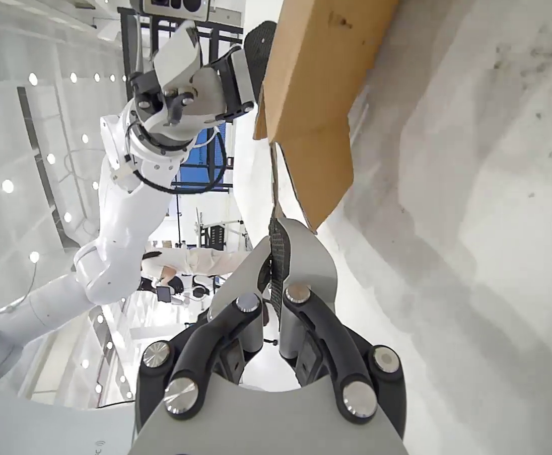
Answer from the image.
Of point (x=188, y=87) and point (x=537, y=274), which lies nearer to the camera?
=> Point (x=537, y=274)
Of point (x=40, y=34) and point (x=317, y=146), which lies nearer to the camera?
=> Point (x=317, y=146)
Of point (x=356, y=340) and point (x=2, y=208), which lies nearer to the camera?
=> Point (x=356, y=340)
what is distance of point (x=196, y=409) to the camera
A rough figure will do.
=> 6 cm
